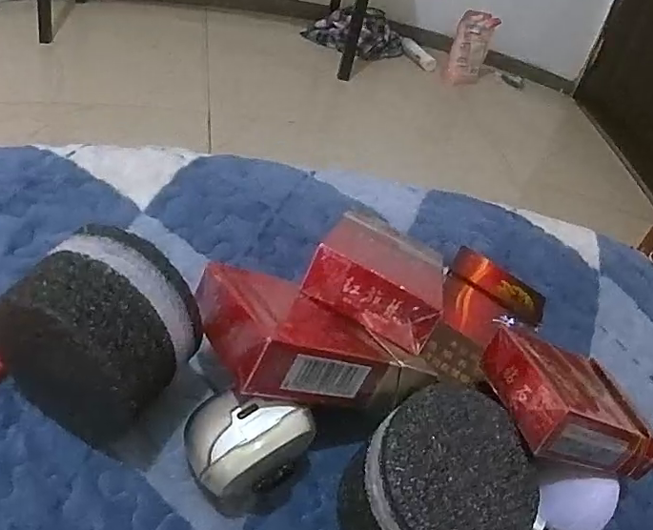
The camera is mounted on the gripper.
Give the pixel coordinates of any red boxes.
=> column 300, row 347
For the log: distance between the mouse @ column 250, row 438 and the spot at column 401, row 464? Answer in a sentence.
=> The straight-line distance between the mouse @ column 250, row 438 and the spot at column 401, row 464 is 4.9cm.
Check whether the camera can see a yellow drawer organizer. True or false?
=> False
